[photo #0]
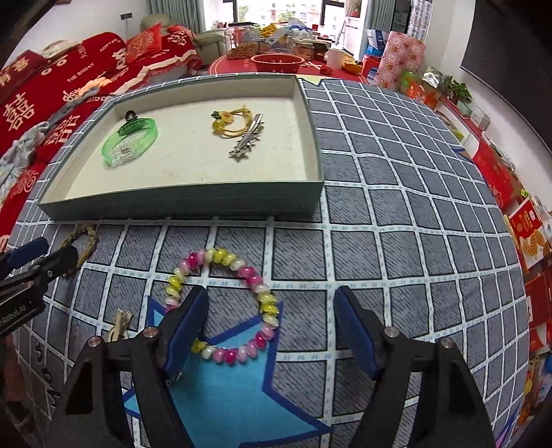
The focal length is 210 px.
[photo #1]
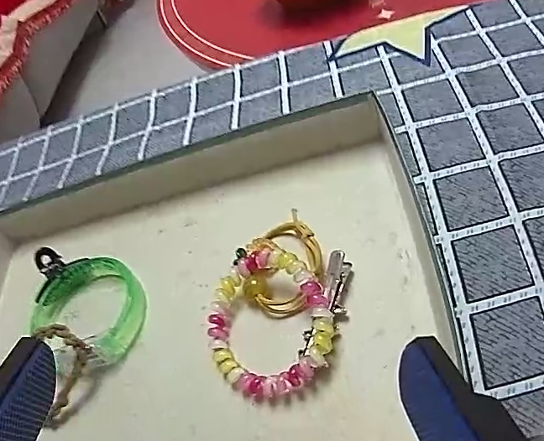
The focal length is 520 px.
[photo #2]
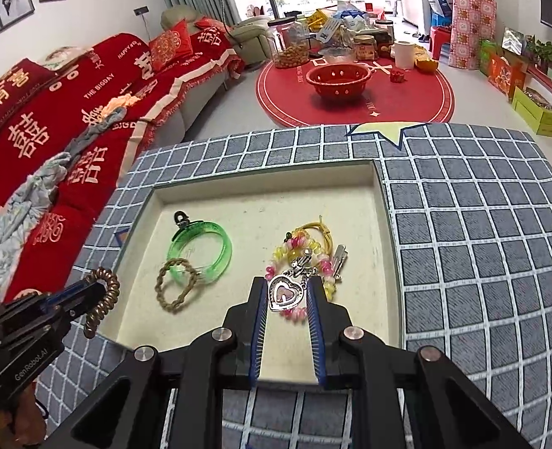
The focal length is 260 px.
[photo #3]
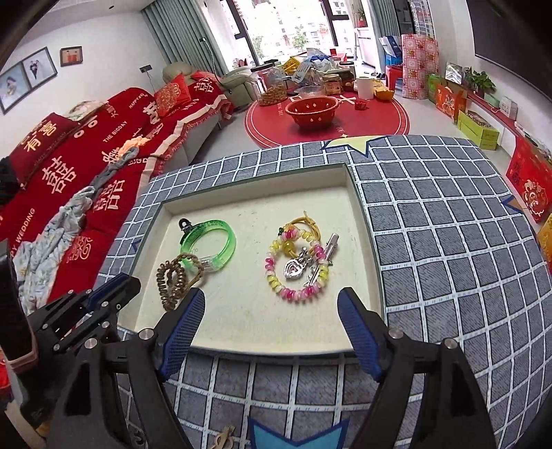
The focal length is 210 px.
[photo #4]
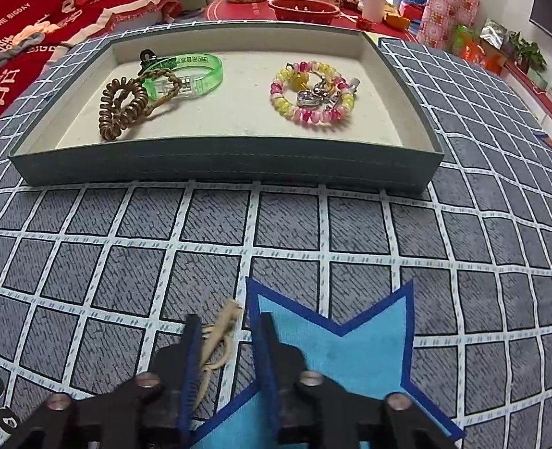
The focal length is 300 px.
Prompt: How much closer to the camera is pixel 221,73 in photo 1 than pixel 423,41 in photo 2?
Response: 1.668 meters

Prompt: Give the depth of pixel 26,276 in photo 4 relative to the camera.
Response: 0.131 meters

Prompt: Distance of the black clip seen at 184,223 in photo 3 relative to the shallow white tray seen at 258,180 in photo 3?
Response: 0.120 meters

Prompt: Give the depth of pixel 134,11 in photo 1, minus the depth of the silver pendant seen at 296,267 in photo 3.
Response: 1.938 meters

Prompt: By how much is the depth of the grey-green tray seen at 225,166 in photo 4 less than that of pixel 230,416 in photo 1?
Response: 0.061 meters

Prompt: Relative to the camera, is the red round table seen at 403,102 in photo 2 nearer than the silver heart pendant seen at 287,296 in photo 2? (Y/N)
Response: N

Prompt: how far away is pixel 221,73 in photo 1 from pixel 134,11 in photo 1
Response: 1.994 meters

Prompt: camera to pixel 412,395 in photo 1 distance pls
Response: 0.110 meters

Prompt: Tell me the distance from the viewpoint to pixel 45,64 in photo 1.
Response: 1.501 meters

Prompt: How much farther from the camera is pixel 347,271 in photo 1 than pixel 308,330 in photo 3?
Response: 0.077 meters

